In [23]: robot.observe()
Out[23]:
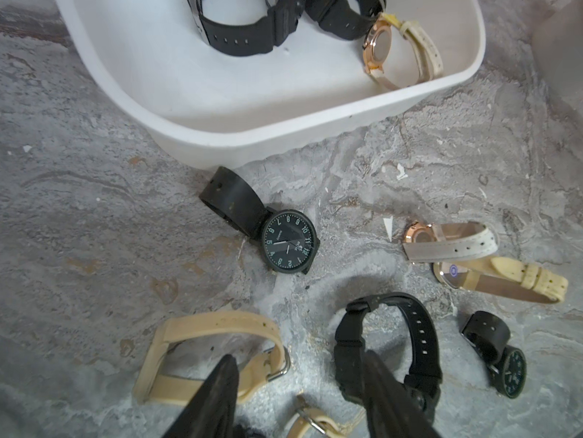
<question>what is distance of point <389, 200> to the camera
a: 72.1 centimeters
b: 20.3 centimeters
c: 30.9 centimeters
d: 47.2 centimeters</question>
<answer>b</answer>
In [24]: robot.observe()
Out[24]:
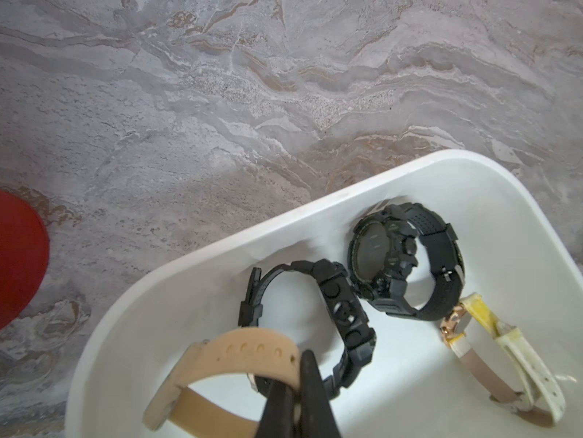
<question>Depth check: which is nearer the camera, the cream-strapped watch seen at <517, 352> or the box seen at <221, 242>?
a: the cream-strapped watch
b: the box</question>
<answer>b</answer>
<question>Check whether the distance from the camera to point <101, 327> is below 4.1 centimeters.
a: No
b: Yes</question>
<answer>a</answer>
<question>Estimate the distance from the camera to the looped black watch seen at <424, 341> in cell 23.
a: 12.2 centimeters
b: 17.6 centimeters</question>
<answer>b</answer>
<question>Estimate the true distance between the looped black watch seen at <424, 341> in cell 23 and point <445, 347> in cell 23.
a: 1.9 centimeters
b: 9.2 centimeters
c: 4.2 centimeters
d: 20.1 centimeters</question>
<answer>c</answer>
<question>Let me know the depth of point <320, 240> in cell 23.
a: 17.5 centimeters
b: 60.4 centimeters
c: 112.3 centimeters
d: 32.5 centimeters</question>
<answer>a</answer>
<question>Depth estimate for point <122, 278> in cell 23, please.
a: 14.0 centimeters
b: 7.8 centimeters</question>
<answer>a</answer>
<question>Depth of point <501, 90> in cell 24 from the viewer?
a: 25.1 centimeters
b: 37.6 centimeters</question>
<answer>a</answer>
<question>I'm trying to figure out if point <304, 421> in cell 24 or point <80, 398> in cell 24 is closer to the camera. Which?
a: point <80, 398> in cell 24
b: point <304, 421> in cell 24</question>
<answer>b</answer>
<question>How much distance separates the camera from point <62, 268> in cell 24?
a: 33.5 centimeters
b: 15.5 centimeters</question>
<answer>b</answer>
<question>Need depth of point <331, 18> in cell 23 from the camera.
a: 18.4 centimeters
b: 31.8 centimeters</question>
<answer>a</answer>
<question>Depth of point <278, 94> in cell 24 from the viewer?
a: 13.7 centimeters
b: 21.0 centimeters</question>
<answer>b</answer>
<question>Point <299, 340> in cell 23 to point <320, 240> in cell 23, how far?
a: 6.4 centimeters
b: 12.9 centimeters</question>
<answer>a</answer>
